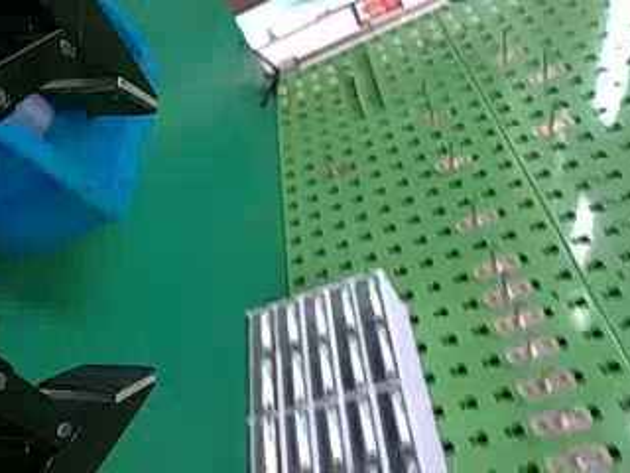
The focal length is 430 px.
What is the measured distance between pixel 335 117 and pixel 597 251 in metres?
0.672

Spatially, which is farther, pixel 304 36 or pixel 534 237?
pixel 304 36

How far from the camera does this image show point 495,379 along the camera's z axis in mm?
598

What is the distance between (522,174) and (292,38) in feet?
4.026

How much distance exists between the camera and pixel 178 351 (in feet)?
1.619

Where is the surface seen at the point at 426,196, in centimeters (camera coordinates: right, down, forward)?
(22.0, -8.0, 82.5)

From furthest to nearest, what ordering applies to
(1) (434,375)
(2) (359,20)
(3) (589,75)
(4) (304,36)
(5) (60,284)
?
(4) (304,36)
(2) (359,20)
(3) (589,75)
(1) (434,375)
(5) (60,284)

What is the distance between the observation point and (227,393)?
0.549 meters

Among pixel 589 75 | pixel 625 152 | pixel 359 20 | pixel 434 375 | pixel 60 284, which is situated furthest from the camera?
pixel 359 20

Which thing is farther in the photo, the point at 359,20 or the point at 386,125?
the point at 359,20

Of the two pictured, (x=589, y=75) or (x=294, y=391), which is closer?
(x=294, y=391)

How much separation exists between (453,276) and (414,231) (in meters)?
0.124

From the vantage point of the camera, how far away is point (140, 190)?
538 millimetres

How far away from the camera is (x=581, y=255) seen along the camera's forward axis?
2.087 ft

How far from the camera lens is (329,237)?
0.872 meters

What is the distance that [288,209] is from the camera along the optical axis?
3.194ft

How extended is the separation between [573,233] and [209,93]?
0.704m

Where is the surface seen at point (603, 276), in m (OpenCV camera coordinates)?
(0.436, 0.061, 0.606)

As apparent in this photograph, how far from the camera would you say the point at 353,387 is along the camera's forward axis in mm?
530

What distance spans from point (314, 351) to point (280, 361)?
0.165 ft

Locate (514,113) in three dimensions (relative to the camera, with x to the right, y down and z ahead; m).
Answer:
(0.409, -0.252, 0.840)

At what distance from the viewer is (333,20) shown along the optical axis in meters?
1.575

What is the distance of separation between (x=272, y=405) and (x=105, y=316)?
249 millimetres
